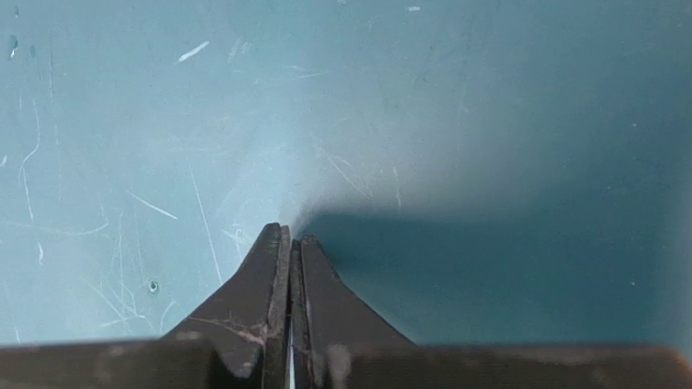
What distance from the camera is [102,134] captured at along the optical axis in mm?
192

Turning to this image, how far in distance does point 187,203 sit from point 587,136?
0.364 ft

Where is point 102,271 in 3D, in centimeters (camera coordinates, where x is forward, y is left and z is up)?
(19.7, 8.2, -2.6)

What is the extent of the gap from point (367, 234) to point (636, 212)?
0.061 m

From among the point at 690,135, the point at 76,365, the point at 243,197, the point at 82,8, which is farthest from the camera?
the point at 82,8

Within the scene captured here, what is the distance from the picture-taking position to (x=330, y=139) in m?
0.158

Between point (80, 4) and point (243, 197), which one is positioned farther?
point (80, 4)

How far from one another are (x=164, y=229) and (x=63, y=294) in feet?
0.176

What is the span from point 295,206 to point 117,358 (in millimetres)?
131

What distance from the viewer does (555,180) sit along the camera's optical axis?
0.445 ft

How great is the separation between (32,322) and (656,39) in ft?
0.698

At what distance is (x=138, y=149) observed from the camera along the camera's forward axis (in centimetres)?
18.7

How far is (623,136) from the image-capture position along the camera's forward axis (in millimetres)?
129

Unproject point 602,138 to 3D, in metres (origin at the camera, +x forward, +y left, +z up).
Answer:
(0.131, -0.054, 0.012)

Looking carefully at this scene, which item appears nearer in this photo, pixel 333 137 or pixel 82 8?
pixel 333 137

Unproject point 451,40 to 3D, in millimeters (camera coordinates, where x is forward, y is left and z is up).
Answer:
(143, -25, 36)

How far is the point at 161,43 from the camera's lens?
18.0 cm

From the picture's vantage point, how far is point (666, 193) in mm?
127

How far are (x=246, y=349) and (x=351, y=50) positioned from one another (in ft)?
0.317

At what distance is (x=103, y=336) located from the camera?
0.197 m

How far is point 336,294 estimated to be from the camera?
0.100 metres

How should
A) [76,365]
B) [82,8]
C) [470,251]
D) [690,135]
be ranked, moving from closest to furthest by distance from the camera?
1. [76,365]
2. [690,135]
3. [470,251]
4. [82,8]
